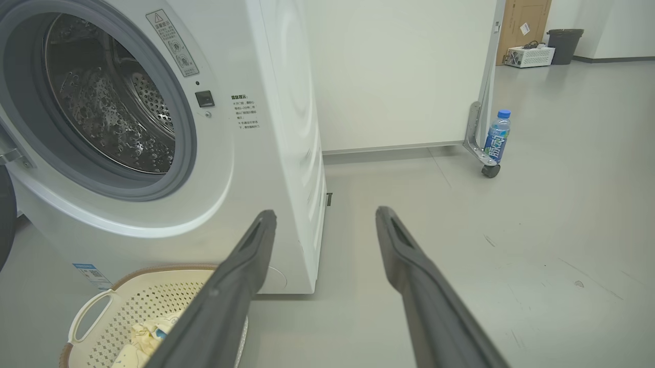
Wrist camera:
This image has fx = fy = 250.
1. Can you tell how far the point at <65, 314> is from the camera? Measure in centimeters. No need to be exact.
62 centimetres.
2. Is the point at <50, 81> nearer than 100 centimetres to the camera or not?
Yes.
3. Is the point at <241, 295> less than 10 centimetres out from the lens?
Yes.
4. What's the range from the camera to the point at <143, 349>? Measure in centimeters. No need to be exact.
48 centimetres.
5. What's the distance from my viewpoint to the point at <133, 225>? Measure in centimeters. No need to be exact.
51 centimetres.
